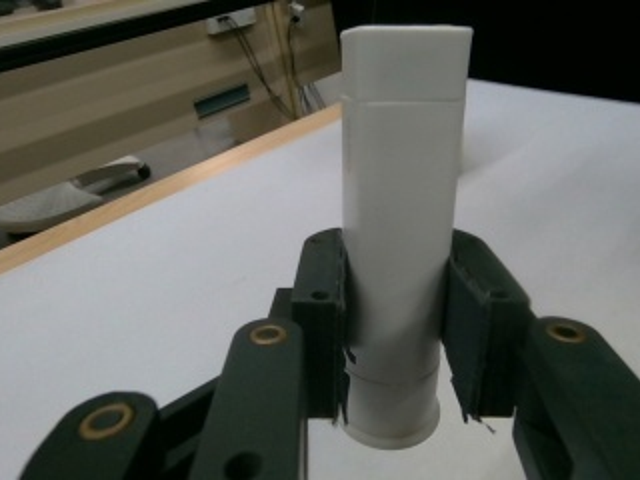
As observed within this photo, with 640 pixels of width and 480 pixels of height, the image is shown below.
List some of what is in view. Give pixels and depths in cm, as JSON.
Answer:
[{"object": "white tube", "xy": [401, 201], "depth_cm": 8.3}]

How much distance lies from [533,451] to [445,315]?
0.108 feet

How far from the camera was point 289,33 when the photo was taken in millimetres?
1584

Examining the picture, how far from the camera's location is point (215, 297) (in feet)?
0.995

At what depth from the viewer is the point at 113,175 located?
1.984 meters

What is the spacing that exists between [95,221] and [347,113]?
1.478 feet

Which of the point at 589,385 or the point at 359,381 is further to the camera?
the point at 359,381

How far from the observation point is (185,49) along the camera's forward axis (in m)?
1.408

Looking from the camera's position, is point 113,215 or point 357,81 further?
point 113,215

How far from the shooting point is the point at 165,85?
4.635 ft

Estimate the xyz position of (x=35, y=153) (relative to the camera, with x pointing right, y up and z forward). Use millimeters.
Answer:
(-801, 246, 1263)

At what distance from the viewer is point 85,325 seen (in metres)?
0.305

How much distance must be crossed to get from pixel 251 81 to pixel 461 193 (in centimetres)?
138.7

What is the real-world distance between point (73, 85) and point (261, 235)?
3.923 ft

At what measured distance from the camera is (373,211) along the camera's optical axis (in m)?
0.084

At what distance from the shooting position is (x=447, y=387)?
214 millimetres

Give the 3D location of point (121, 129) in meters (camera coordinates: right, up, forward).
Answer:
(-0.616, 0.345, 1.380)

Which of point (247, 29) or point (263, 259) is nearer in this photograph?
point (263, 259)
